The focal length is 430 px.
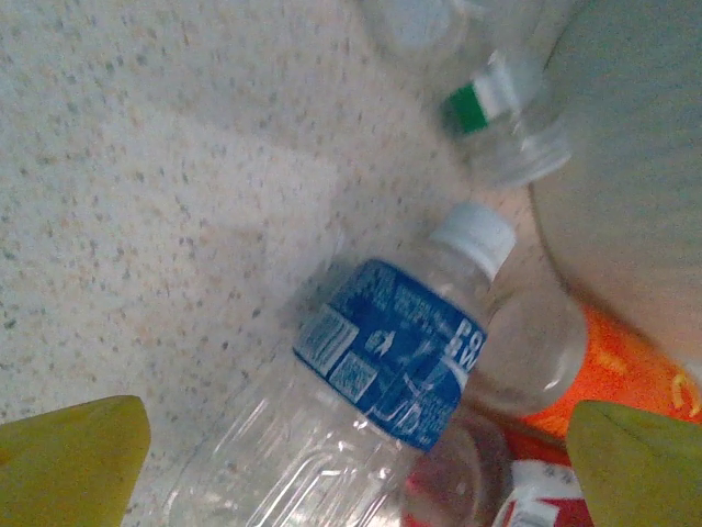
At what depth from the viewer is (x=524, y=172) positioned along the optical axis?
17.7 cm

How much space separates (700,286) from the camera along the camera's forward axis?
14.5cm

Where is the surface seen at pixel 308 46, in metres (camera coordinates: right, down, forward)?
(-0.019, -0.096, 0.188)

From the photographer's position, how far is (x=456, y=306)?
14.3 centimetres

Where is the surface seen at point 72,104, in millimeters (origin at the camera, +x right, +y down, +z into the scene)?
(-108, -61, 164)

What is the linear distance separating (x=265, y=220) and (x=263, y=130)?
39 millimetres

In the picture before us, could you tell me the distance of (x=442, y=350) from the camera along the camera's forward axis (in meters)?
0.139

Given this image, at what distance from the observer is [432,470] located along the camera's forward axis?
18.5 cm

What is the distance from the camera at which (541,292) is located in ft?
0.602

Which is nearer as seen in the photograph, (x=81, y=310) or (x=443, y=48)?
(x=81, y=310)

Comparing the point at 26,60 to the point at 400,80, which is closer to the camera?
the point at 26,60

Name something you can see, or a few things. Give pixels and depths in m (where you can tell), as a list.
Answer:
- bin wall (636, 187): 0.161 m
- blue-labelled bottle (389, 351): 0.139 m
- green band (467, 109)

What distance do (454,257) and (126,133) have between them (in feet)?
0.453

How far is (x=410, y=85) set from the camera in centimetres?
20.1

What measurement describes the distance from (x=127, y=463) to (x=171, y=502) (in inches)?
4.34

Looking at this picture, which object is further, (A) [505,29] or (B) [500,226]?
(A) [505,29]

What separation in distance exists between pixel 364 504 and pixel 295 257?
119mm

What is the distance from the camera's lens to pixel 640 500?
0.070 m
